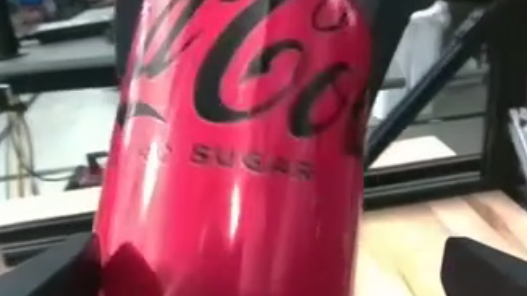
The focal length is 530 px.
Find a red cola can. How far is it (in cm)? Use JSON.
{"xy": [227, 219], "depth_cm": 10.0}
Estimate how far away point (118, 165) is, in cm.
11.3
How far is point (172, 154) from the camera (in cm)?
10.5
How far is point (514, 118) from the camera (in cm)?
60.4
